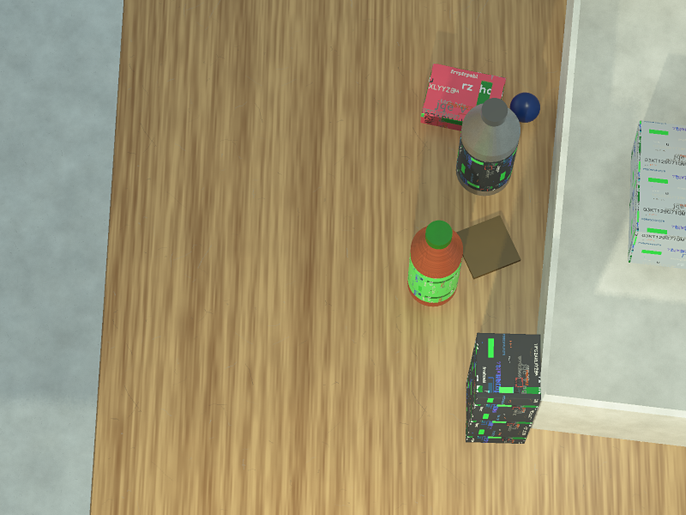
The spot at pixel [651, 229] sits 6.8 feet from the camera.
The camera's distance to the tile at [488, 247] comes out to 7.1 feet.
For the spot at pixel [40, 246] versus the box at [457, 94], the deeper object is the spot at pixel [40, 246].
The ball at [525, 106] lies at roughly 7.2 feet from the camera.
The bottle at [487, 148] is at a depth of 6.8 feet.
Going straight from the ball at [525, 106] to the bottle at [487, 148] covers 0.5 feet.
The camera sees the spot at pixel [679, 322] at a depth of 7.0 feet.
